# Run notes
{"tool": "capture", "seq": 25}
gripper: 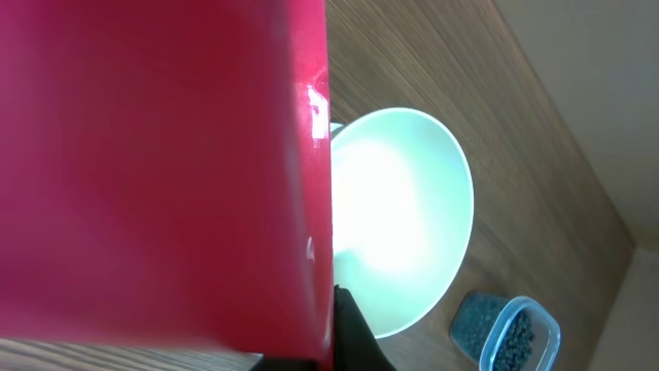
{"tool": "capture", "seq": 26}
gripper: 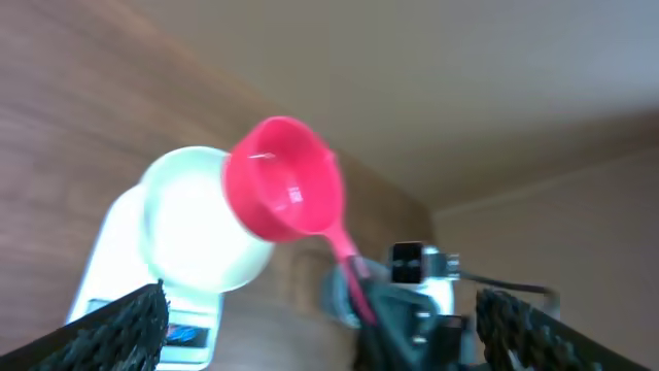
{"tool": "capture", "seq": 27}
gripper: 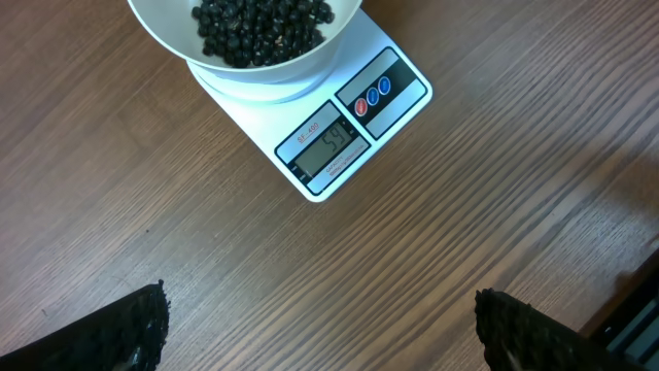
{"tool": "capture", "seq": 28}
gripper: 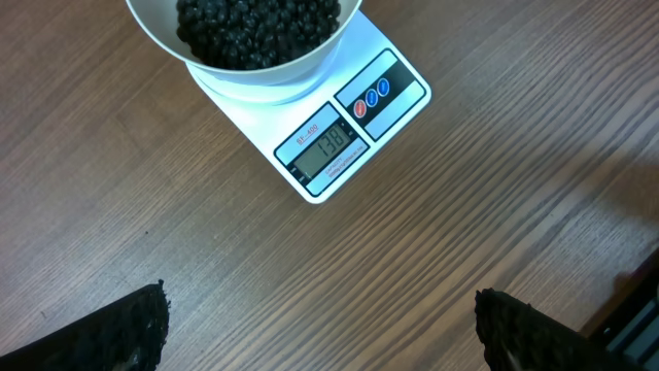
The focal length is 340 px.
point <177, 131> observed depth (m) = 0.31
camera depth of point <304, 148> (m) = 0.29
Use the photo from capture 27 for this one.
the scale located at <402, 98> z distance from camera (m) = 0.30
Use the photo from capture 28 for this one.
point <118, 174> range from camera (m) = 0.31
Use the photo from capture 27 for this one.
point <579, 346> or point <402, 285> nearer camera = point <579, 346>
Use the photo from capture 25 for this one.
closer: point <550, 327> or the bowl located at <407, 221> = bowl located at <407, 221>
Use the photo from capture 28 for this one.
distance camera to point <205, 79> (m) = 0.27
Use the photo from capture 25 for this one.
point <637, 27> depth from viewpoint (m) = 0.36
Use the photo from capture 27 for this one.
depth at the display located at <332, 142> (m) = 0.29
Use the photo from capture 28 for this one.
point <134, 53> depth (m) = 0.32
